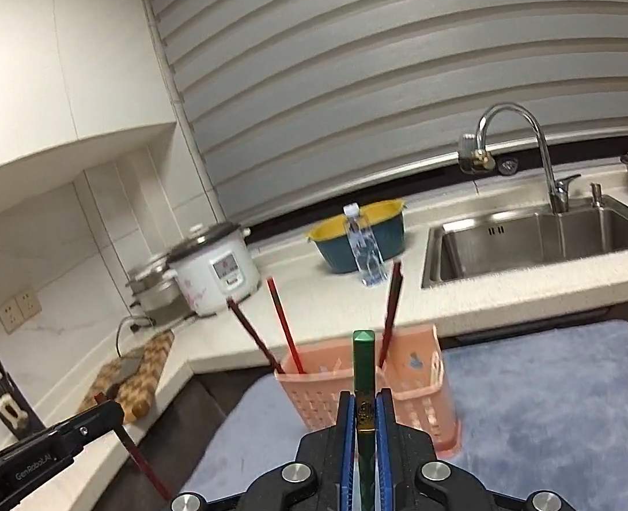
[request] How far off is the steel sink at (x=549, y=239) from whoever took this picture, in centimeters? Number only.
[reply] 85.8
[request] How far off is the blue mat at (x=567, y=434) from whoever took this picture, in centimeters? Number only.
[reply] 27.4
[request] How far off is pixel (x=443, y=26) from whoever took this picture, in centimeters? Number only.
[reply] 87.9
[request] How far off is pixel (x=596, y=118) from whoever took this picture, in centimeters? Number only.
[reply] 79.8
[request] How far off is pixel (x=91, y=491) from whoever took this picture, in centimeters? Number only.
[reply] 45.7
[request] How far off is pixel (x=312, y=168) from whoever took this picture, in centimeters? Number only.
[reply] 118.7
